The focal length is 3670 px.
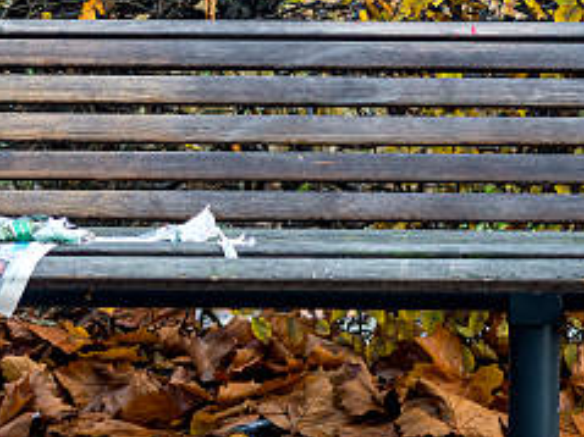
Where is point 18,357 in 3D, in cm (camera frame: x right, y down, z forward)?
(-76, 38, 1012)

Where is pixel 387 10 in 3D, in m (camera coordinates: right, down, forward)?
(0.26, -0.58, 10.18)

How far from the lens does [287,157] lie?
30.1ft

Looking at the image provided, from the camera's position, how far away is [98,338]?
10.9 metres

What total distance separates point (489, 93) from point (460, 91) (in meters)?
0.07

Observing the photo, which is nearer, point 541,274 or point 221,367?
point 541,274

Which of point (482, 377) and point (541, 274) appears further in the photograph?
point (482, 377)

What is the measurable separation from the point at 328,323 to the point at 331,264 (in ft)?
7.56

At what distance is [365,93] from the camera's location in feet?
30.2

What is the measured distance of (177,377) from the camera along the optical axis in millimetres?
10040

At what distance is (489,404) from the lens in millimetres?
9795

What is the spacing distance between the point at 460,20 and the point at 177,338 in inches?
54.6

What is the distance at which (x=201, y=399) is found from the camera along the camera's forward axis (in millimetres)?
9883

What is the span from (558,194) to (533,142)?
0.52 feet

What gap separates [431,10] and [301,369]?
1065mm

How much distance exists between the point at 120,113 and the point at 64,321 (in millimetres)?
1305

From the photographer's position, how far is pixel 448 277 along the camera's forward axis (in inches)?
321

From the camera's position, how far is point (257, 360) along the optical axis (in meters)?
10.2

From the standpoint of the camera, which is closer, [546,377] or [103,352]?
[546,377]

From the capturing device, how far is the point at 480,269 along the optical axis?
324 inches

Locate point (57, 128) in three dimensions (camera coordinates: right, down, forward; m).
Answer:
(-0.59, -0.23, 9.20)
